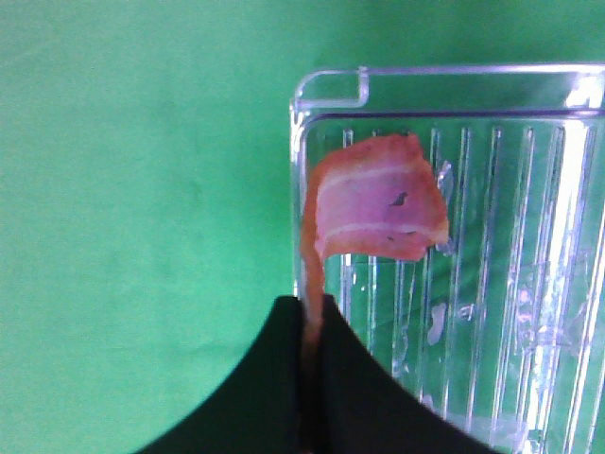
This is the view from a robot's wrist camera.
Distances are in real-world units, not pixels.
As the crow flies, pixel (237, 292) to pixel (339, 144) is 77 millimeters.
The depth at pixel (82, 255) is 201 millimeters.
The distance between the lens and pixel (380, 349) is 202 millimeters.
